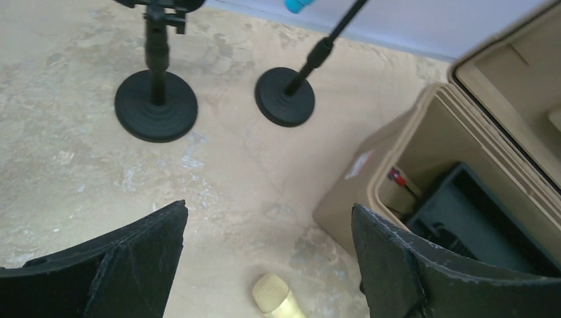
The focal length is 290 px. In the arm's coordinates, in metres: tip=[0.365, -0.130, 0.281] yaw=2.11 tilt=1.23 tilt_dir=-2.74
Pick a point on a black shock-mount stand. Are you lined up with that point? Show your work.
Black shock-mount stand: at (157, 107)
Going straight down, the gripper lands at: (204, 245)
Offset right in the image ≈ -0.085 m
Offset up in the image ≈ 0.178 m
Image right, in the arm's axes = (cos(yaw), sin(yaw)) = (cos(2.11), sin(2.11)) = (-0.513, 0.858)
Image up, in the arm's axes = (-sin(yaw), cos(yaw)) = (-0.858, -0.513)
Move = offset right * image right + offset up * image up = -0.085 * (-0.513, 0.858) + 0.178 * (-0.858, -0.513) = (-0.109, -0.164) m
Goal = tip + move = (0.365, -0.130) + (-0.109, -0.164) = (0.256, -0.294) m
Length of the move = sqrt((-0.109)^2 + (-0.164)^2) = 0.197 m
Lined up (within 0.02 m)? 0.197 >= 0.02, so no
